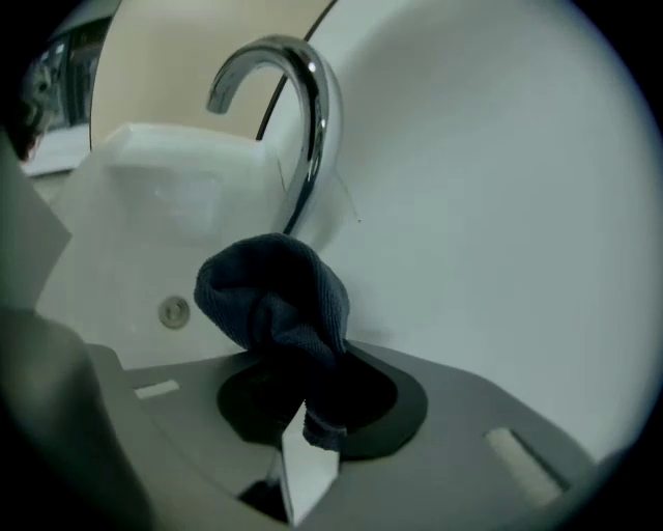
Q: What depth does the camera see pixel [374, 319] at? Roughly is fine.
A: It's roughly 13 centimetres from the lens.
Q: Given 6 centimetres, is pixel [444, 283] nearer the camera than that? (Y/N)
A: N
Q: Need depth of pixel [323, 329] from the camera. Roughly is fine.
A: Maybe 9 centimetres.
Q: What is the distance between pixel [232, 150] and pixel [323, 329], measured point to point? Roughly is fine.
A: 51 centimetres
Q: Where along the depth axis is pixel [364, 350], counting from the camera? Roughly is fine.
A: 8 centimetres.
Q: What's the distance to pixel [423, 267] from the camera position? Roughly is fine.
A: Depth: 10 centimetres.
